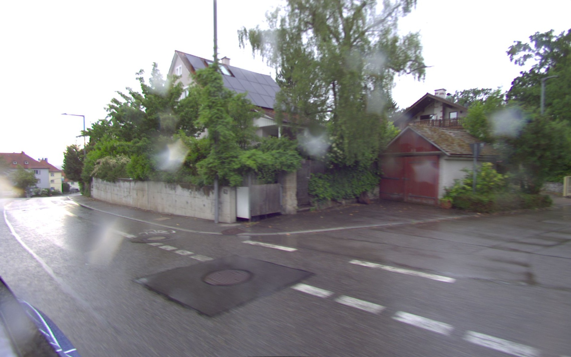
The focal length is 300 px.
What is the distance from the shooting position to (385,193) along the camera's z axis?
15.6 m

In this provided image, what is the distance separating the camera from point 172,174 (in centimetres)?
1246

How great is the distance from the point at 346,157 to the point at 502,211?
667cm

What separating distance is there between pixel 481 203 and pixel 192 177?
11586 mm

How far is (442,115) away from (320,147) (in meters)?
33.9

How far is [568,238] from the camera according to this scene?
22.6ft

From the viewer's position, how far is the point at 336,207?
40.7 ft

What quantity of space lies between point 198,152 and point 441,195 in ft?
35.5

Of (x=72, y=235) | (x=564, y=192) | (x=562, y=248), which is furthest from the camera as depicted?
(x=564, y=192)

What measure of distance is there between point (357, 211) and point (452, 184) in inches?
212

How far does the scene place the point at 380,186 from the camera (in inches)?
625

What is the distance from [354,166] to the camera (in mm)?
13835

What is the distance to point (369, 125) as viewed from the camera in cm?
1278

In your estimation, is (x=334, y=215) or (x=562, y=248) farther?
(x=334, y=215)

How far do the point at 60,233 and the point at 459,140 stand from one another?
16923mm

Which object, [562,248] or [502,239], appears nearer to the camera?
[562,248]

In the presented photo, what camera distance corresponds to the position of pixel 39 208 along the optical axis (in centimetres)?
1716

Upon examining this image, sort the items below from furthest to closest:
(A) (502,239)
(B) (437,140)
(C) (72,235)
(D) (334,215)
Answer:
1. (B) (437,140)
2. (D) (334,215)
3. (C) (72,235)
4. (A) (502,239)

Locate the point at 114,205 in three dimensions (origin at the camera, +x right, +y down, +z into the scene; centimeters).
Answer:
(-997, 165, 1776)

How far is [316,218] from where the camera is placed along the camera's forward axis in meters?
9.98

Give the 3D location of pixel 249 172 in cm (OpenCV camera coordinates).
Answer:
(-102, -17, 949)

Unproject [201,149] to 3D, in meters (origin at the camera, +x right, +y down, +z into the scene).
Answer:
(-3.46, -1.17, 12.83)

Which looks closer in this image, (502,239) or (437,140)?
(502,239)
